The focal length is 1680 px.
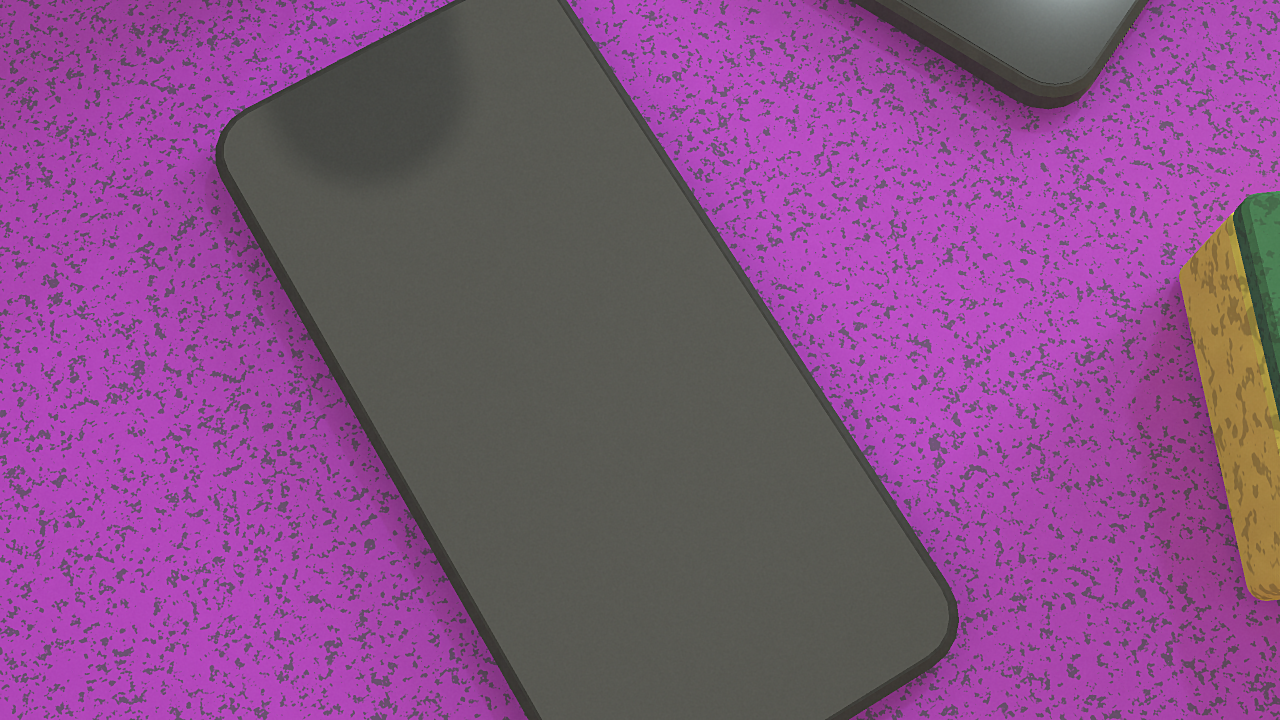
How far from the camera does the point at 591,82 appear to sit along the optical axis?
0.314 m

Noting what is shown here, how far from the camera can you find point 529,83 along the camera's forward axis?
1.029 ft

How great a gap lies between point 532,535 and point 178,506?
0.210 ft

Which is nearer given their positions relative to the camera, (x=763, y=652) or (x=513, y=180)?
(x=763, y=652)

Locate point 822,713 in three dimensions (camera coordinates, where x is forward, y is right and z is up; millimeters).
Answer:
(280, 30, -59)

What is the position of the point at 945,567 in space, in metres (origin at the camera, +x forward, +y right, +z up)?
(0.296, 0.054, -0.037)

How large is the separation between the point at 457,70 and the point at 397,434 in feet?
0.232

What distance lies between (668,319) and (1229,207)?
0.359 feet

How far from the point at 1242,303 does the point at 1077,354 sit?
3.4 cm

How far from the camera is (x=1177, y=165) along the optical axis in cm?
31.9

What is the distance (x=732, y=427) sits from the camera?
0.294m

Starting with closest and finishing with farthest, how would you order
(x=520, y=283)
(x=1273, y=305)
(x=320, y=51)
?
(x=1273, y=305) → (x=520, y=283) → (x=320, y=51)

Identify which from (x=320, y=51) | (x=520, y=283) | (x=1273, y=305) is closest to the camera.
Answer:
(x=1273, y=305)

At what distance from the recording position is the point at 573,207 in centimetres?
30.6

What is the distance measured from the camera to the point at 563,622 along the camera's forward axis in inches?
11.18

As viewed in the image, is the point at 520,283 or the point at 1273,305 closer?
the point at 1273,305

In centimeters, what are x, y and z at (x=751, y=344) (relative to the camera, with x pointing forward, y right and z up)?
(29.9, 2.0, 0.3)

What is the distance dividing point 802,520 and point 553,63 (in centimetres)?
9.8

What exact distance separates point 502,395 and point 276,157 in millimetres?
62

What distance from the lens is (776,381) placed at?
0.974 ft

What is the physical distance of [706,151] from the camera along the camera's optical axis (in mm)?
319

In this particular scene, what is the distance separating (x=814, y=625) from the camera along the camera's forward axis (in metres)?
0.284
